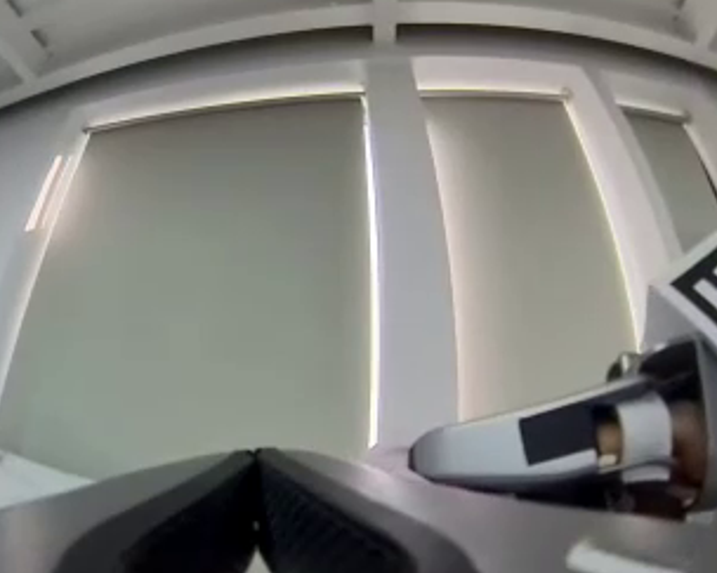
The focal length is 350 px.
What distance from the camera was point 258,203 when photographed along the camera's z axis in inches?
53.49

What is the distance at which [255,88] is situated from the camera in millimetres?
1504

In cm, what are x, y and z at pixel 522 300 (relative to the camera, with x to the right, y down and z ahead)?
(58.0, 5.0, 127.5)

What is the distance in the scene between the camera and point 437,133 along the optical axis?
5.005ft

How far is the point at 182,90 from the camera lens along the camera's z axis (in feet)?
4.714

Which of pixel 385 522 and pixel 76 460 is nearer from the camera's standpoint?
pixel 385 522

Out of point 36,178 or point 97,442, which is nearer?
point 97,442

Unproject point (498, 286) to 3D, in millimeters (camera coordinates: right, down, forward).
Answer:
(498, 1, 1288)

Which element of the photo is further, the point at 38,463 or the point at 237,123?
the point at 237,123

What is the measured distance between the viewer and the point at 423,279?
1.125 m

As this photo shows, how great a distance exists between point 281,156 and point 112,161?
90.3 centimetres

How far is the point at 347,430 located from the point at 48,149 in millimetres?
1954

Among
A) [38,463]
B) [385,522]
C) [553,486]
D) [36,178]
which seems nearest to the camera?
[385,522]

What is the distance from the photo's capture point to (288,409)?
108.9 cm

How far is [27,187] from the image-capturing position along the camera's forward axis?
1.208 metres

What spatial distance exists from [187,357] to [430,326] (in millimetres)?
808

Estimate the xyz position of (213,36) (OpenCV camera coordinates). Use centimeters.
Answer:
(-58.9, -115.6, 131.2)

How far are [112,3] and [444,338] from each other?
6.766 ft

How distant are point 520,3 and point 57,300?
7.970 feet

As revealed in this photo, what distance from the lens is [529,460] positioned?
134mm

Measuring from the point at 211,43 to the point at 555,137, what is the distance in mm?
1626

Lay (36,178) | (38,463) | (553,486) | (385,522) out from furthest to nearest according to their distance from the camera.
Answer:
(36,178) > (38,463) > (553,486) > (385,522)

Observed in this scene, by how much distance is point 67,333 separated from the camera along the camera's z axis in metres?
1.107
